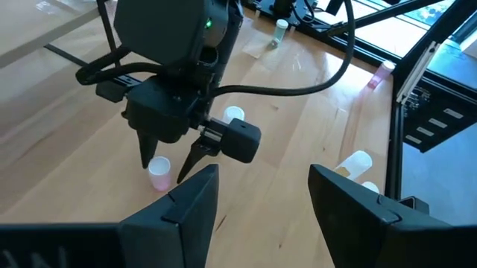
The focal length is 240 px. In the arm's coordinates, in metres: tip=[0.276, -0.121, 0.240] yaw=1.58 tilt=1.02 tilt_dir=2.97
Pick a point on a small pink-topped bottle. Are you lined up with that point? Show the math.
Small pink-topped bottle: pixel (159, 173)
Going straight down, the gripper lands at: (195, 267)
Offset right in the picture ≈ -0.063 m
Offset up in the picture ≈ 0.094 m
Picture right, in the arm's axes = (cos(yaw), sin(yaw)) = (cos(1.58), sin(1.58)) = (-0.009, 1.000)
Picture up, in the arm's axes = (-sin(yaw), cos(yaw)) = (-1.000, -0.009)
Move = offset right × picture right + offset up × picture up = -0.063 × (-0.009, 1.000) + 0.094 × (-1.000, -0.009) = (-0.093, -0.064) m
Target = tip + move = (0.276, -0.121) + (-0.093, -0.064) = (0.183, -0.185) m
Distance to move = √((-0.093)² + (-0.064)²) = 0.113 m
Lined up (within 0.02 m)? 0.113 ≥ 0.02, so no
